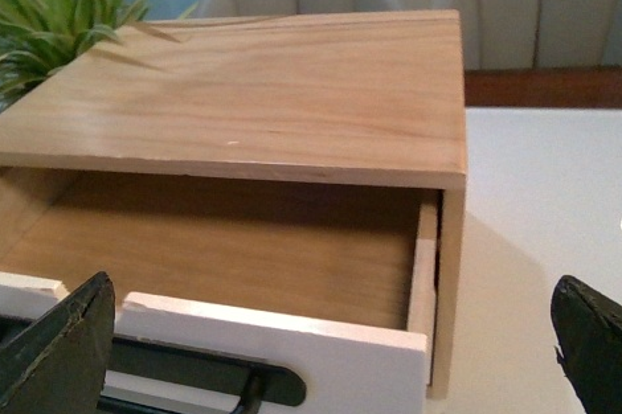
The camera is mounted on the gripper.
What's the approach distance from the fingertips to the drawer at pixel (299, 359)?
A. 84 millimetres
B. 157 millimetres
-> A. 84 millimetres
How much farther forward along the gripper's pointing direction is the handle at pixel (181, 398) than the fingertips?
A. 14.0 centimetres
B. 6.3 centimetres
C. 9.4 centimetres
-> C. 9.4 centimetres
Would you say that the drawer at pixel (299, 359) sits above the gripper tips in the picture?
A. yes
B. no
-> B. no
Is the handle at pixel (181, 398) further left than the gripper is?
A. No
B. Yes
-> B. Yes
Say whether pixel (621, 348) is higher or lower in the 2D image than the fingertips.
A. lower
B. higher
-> A. lower
